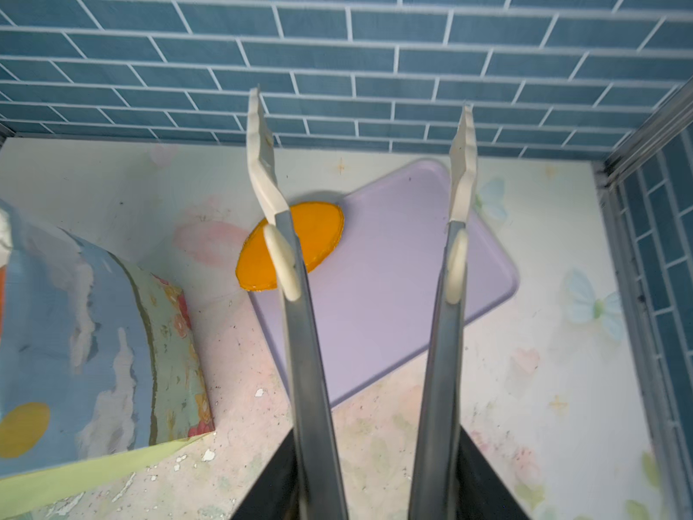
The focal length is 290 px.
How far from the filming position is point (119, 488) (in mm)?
403

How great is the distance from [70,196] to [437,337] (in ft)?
2.405

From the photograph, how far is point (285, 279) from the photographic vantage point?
3.43 inches

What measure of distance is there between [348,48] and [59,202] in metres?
0.570

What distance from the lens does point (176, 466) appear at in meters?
0.404

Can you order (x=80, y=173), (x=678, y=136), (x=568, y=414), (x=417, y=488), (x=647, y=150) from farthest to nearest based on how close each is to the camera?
(x=80, y=173), (x=647, y=150), (x=678, y=136), (x=568, y=414), (x=417, y=488)

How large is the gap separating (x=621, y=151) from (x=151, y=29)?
2.441 ft

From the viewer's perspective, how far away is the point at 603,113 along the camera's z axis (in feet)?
1.411

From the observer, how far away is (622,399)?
0.373 meters

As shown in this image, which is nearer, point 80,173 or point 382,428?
point 382,428

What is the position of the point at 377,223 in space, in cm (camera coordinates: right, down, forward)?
(5.5, -5.6, 49.9)

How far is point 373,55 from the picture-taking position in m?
0.408

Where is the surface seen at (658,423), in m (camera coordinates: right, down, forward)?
(0.451, 0.220, 0.373)

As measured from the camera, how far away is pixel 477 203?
0.500m

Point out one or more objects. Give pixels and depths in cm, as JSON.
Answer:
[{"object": "tray", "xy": [390, 278], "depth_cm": 46.1}]

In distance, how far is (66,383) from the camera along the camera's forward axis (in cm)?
23.4

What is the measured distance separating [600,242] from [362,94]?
451 mm
